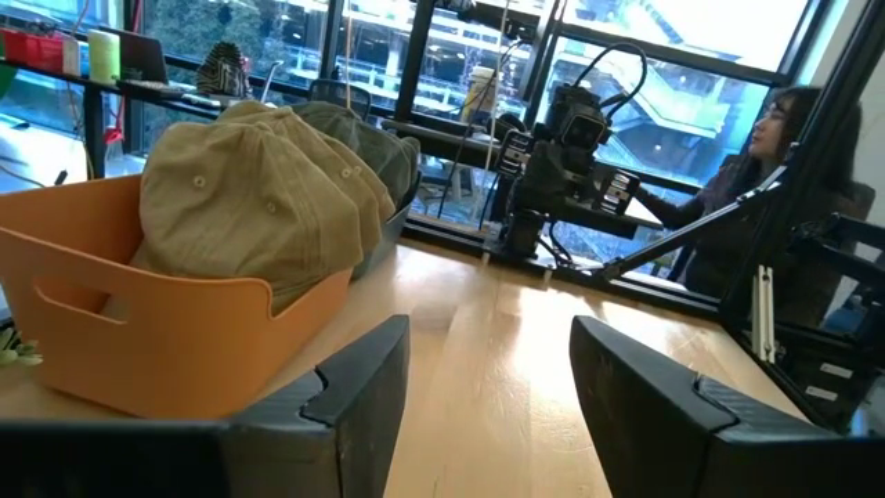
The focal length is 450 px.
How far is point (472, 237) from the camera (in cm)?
80.6
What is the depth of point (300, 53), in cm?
334.1
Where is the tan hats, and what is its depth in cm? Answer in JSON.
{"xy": [263, 194], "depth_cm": 31.1}
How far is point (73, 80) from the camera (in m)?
2.058
